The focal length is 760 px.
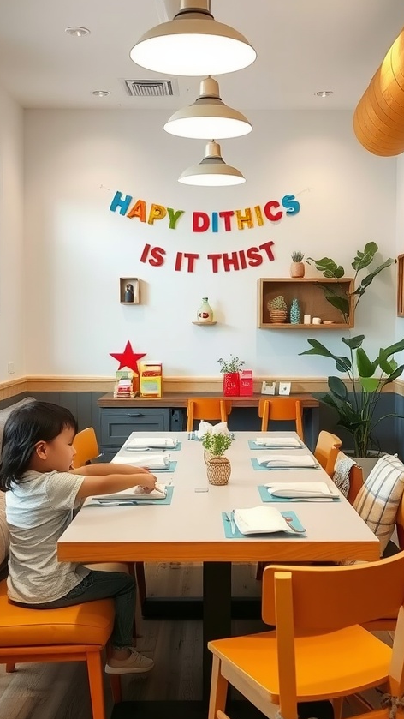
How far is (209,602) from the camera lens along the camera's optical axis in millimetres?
2487

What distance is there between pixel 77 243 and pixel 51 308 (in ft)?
1.76

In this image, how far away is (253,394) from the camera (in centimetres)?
566

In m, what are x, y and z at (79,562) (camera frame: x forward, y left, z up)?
(2.24, 0.36, -0.60)

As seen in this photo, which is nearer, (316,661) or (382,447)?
(316,661)

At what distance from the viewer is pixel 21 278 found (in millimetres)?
5840

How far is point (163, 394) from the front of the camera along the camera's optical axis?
19.0 feet

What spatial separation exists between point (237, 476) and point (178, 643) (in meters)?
0.81

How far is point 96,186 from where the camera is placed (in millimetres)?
5848

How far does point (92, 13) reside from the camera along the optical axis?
4020 mm

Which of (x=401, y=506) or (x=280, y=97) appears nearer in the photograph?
(x=401, y=506)

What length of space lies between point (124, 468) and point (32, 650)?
73 cm

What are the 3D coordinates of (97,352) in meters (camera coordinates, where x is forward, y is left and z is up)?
(5.90, 0.81, 0.05)

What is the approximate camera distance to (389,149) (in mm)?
4538

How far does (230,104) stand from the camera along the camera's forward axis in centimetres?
565

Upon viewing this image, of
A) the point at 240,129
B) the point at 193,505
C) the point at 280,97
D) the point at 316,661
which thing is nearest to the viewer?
the point at 316,661

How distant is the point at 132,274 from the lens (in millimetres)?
5883

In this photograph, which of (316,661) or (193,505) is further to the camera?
(193,505)

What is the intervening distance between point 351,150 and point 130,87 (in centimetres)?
175

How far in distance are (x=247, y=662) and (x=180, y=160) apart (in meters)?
4.48

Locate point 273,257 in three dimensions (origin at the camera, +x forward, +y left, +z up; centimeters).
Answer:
(584, -55, 78)

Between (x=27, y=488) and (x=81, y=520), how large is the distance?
236 millimetres

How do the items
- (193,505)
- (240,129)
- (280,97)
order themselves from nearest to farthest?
(193,505) → (240,129) → (280,97)
